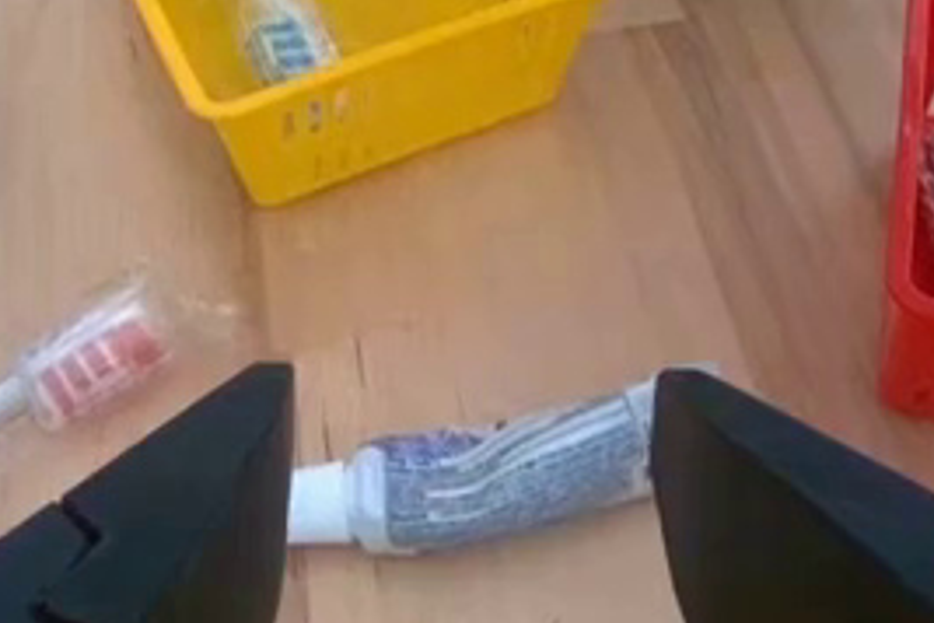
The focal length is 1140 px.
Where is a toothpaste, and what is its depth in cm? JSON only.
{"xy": [442, 488], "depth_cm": 23.9}
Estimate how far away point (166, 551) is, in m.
0.068
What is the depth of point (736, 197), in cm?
30.2
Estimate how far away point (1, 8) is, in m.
0.360
